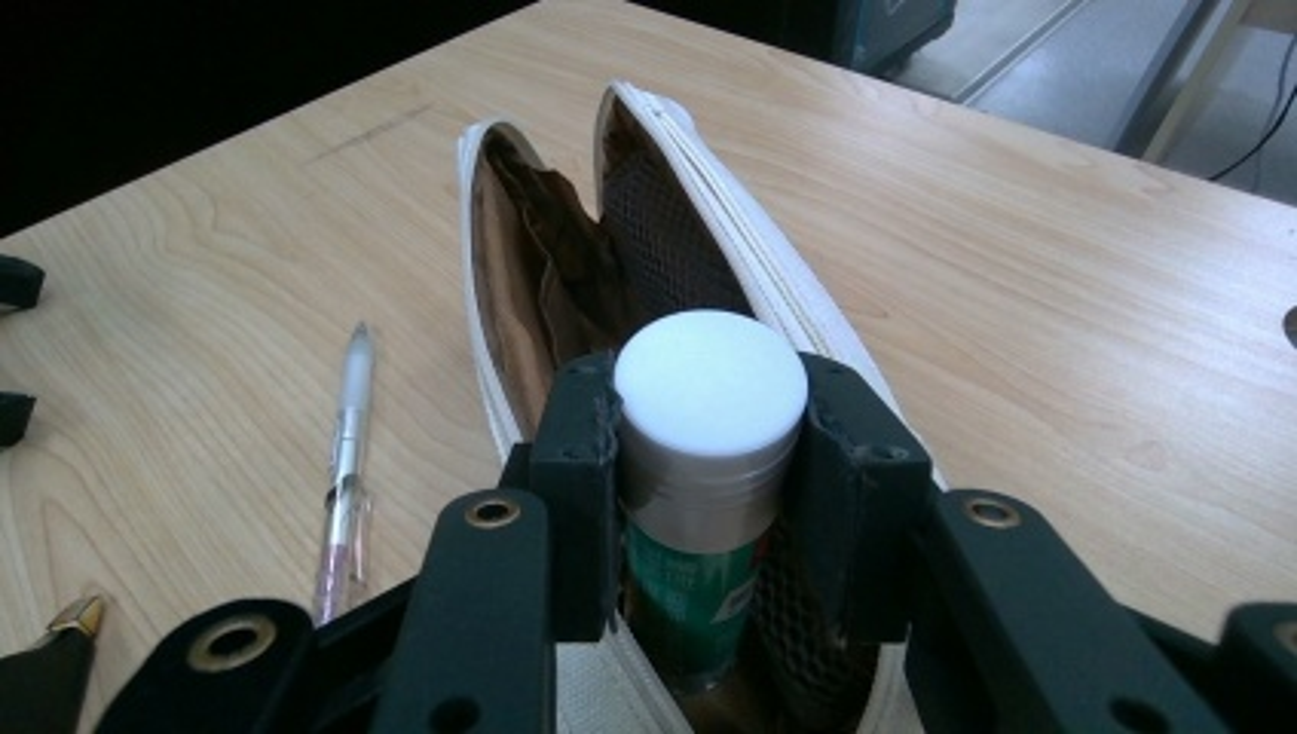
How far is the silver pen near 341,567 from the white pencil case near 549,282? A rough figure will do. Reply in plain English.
Just about 116 millimeters.
